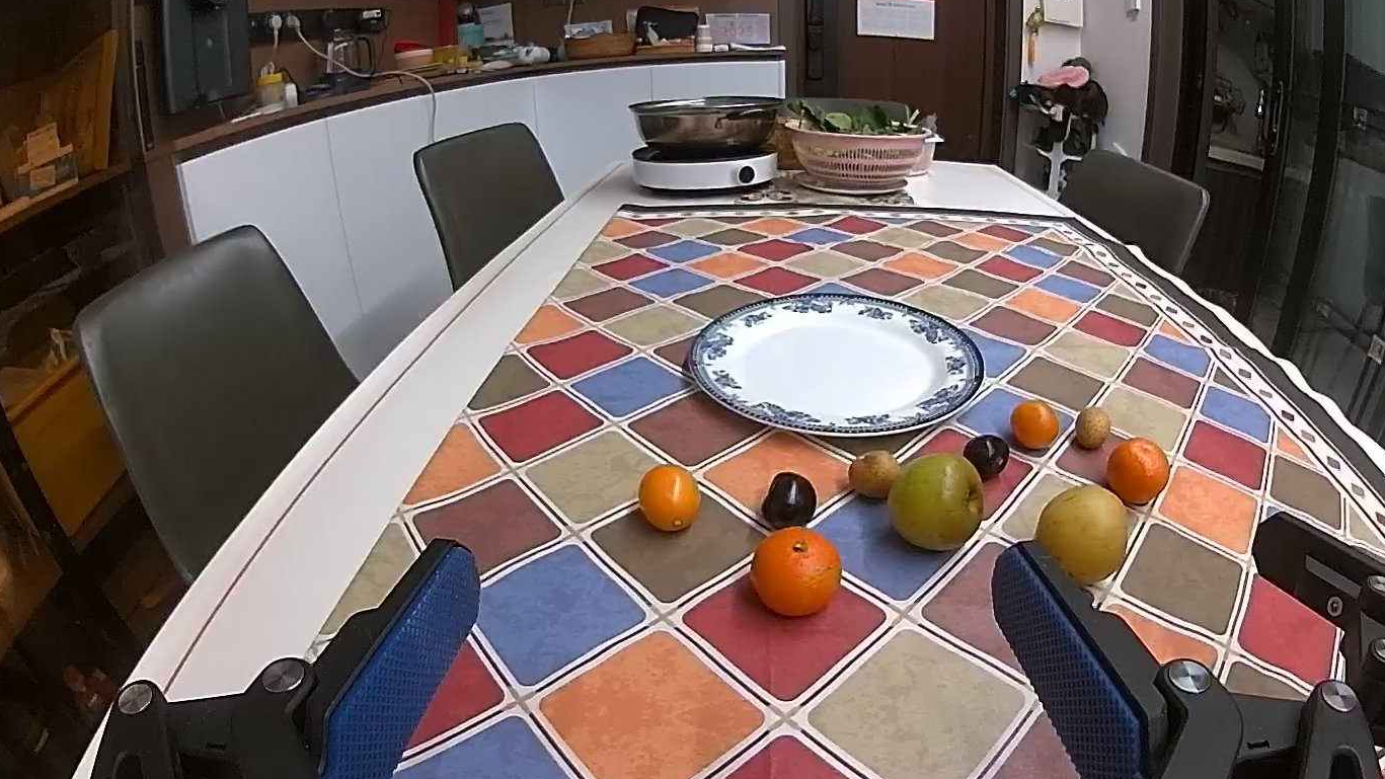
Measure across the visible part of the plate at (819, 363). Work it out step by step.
True span ~ 21.4 cm
Opposite edges: (688, 364), (982, 364)
Span in pixels = 982 - 688 = 294 px
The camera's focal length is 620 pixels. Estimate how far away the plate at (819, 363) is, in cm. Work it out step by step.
Distance = focal length * true span / span in pixels = 620 * 21.4 / 294 = 45.1 cm
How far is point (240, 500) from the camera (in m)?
0.577
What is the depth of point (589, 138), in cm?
204.9
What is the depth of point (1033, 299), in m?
0.579
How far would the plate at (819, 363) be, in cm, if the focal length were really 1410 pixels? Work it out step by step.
Distance = focal length * true span / span in pixels = 1410 * 21.4 / 294 = 102.6 cm
